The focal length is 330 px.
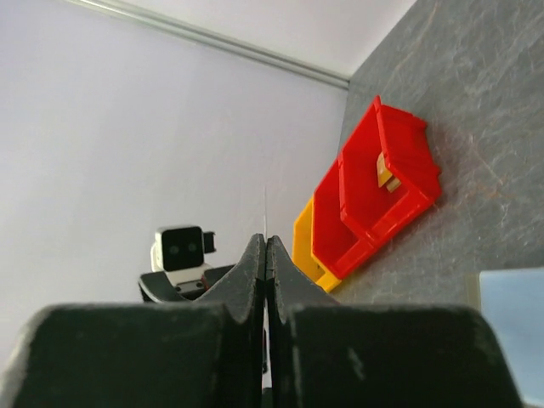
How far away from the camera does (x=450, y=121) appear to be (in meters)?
0.425

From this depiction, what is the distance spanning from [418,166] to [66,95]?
2.560 feet

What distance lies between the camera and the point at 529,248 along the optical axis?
27.9cm

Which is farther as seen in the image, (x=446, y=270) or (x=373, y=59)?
(x=373, y=59)

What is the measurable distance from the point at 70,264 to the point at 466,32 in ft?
2.725

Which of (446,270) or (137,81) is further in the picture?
(137,81)

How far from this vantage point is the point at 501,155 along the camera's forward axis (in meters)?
0.331

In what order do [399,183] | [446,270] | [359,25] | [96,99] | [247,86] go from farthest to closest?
[247,86], [96,99], [359,25], [399,183], [446,270]

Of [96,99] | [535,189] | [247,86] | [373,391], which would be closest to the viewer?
[373,391]

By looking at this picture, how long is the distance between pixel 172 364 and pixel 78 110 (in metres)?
0.893

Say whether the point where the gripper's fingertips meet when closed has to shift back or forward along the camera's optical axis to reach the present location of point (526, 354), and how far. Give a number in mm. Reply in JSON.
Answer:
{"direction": "forward", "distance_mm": 89}

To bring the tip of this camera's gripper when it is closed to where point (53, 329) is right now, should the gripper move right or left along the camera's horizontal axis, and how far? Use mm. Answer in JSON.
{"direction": "left", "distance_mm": 20}

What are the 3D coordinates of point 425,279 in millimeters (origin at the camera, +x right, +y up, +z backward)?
(186, -89, -397)

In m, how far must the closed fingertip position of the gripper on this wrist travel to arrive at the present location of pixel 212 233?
0.198

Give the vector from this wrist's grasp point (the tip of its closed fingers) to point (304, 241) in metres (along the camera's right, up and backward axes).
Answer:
(0.076, -0.061, -0.572)

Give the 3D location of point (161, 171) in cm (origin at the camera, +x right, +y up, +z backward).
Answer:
(-26.1, 8.1, -79.8)

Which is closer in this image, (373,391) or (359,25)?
(373,391)

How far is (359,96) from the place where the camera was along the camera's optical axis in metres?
0.768

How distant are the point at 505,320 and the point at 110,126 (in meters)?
0.819

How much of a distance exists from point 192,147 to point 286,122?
0.830 ft

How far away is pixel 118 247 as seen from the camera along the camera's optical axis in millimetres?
748

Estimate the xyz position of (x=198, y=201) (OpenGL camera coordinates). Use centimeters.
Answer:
(-17.4, 1.0, -80.7)

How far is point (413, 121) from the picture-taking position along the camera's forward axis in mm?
462

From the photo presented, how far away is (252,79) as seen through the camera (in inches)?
34.74

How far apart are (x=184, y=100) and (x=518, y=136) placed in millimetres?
718

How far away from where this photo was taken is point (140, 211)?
0.770 m

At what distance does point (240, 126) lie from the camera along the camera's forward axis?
0.857 meters
